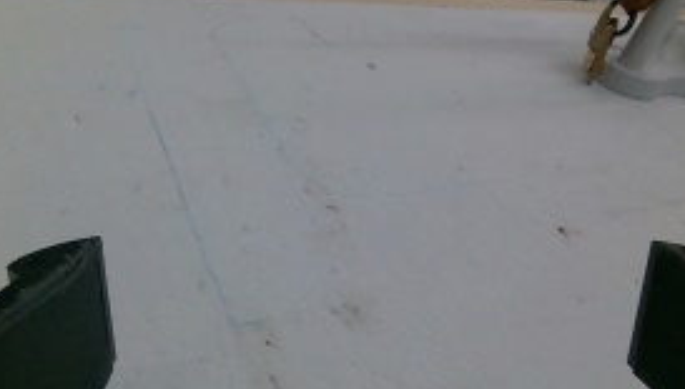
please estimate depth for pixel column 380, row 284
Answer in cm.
approx. 21.4 centimetres

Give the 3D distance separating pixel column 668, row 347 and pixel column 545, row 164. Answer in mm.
approx. 242 millimetres

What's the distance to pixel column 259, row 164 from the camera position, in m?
approx. 0.251 metres

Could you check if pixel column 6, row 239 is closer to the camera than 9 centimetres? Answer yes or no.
no

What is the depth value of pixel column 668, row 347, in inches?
approx. 3.3 inches

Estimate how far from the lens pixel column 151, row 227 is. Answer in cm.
approx. 20.7 centimetres

